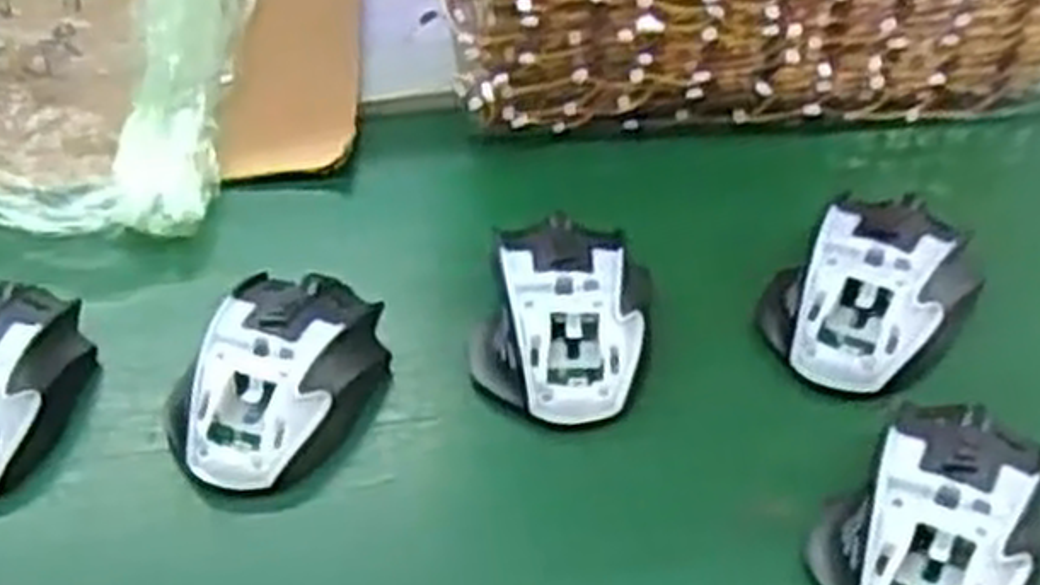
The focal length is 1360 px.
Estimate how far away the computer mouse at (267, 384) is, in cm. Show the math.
Edges: (262, 272), (262, 496)
Physical size ~ 9.4 cm
Size in pixels = 496 - 272 = 224 px
Distance = focal length * physical size / size in pixels = 1360 * 9.4 / 224 = 57.1 cm
